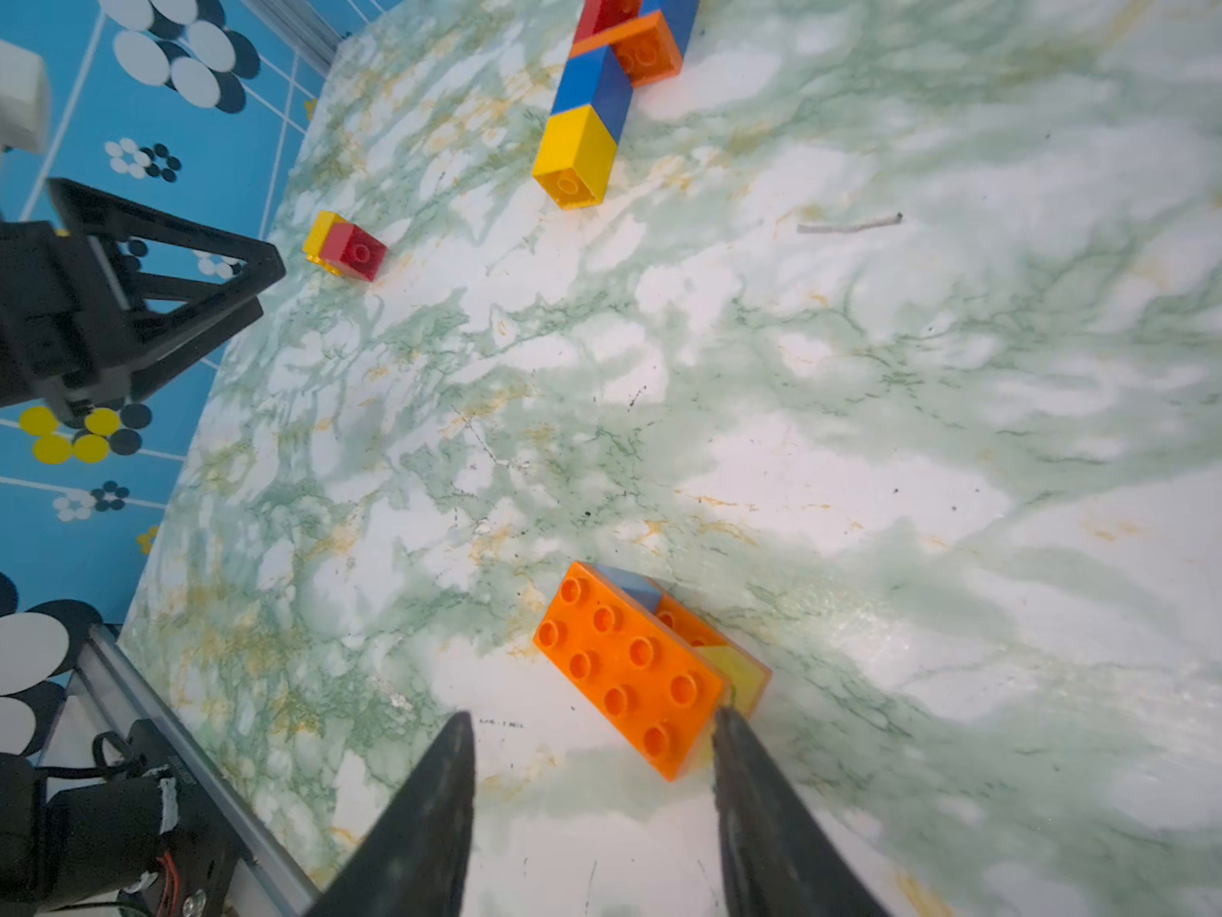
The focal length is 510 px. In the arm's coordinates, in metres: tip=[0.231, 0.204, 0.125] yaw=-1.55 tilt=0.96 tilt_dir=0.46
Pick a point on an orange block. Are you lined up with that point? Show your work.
Orange block: at (635, 675)
Where the gripper would land if it went straight down: (713, 719)
Offset right in the picture ≈ -0.024 m
Offset up in the picture ≈ 0.009 m
Picture right, in the arm's axes = (cos(yaw), sin(yaw)) = (cos(-1.55), sin(-1.55)) = (0.021, -1.000)
Picture up, in the arm's axes = (-sin(yaw), cos(yaw)) = (1.000, 0.021)
Move = offset right × picture right + offset up × picture up = -0.024 × (0.021, -1.000) + 0.009 × (1.000, 0.021) = (0.008, 0.024) m
New position = tip + move = (0.231, 0.204) + (0.008, 0.024) = (0.239, 0.228) m
Distance to move = √(0.008² + 0.024²) = 0.025 m
Lined up (within 0.02 m)? 0.025 ≥ 0.02, so no
